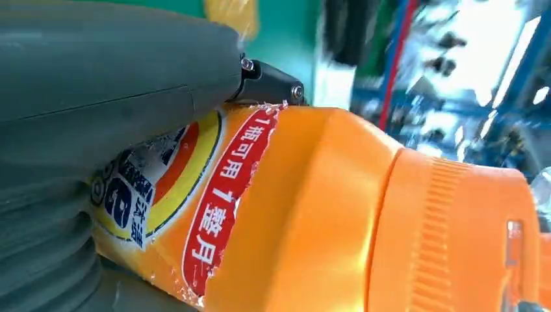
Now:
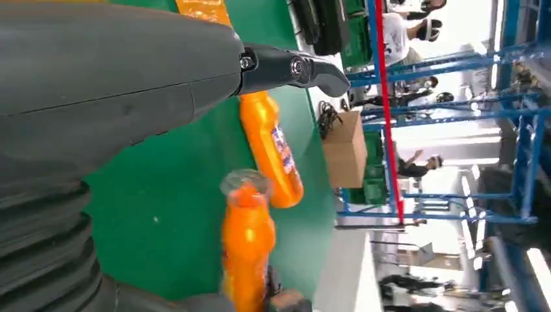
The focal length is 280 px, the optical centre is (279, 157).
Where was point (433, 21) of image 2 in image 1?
[450, 60]
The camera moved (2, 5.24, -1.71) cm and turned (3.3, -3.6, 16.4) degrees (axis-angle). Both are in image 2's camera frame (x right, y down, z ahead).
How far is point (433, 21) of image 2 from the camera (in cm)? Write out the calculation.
Same point in image 1: (450, 60)
Lens distortion: small
Corrected for the turn = (450, 60) rotated by (-3.3, 3.6, -16.4) degrees = (437, 27)
Shift in y = 27 − 21 = 6 px, too small to triangulate
Depth ≈ 217.8 cm
